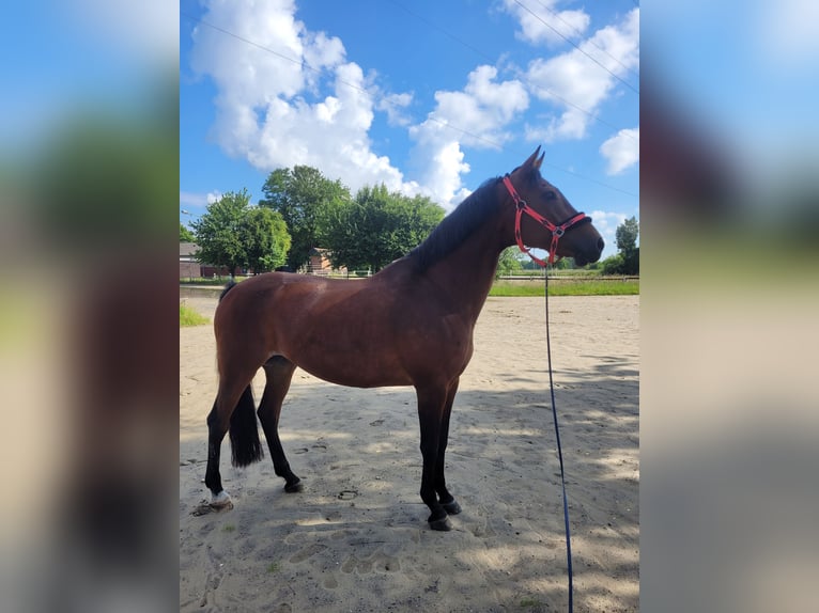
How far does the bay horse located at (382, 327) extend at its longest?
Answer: 257.0 cm.
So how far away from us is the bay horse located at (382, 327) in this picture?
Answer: 257.7 cm.
